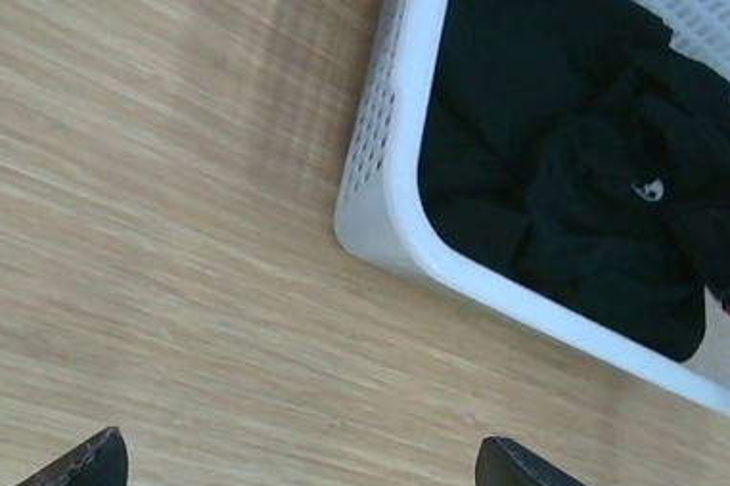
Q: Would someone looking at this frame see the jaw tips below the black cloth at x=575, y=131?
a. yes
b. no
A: a
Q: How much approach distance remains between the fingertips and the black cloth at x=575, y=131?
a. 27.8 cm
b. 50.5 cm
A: a
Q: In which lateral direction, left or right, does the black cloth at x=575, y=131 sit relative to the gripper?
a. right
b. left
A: a
